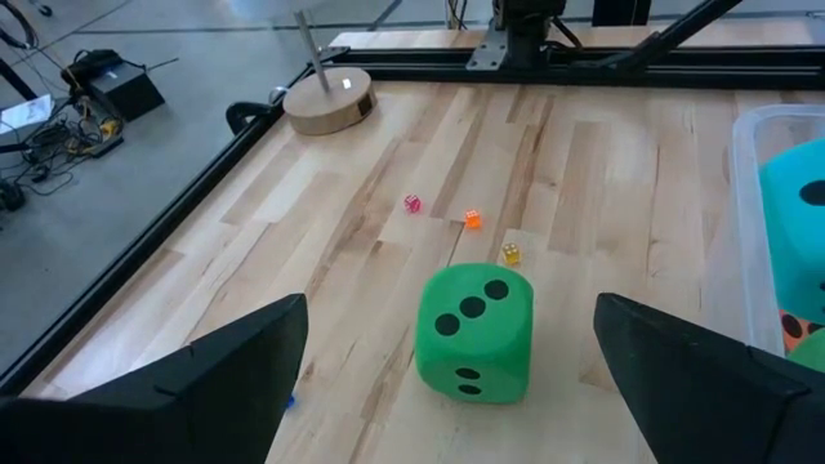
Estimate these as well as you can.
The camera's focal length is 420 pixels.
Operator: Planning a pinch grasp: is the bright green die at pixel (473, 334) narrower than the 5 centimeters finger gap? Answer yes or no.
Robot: no
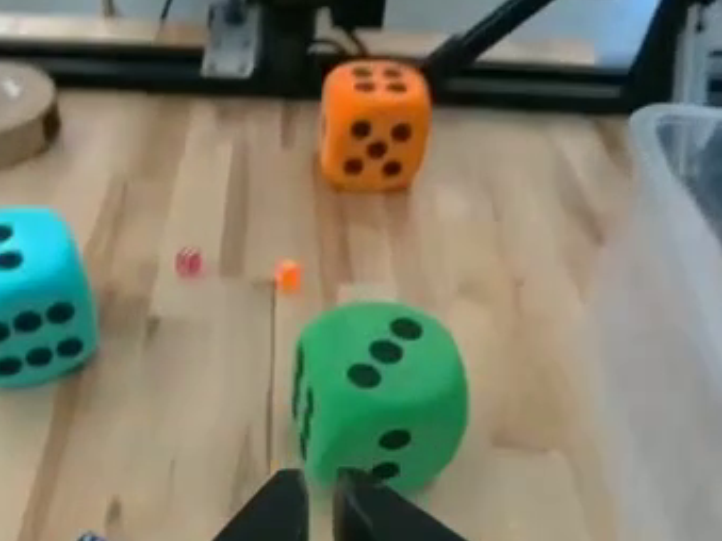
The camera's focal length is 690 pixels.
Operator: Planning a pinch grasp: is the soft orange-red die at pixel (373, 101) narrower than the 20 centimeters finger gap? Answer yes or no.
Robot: yes
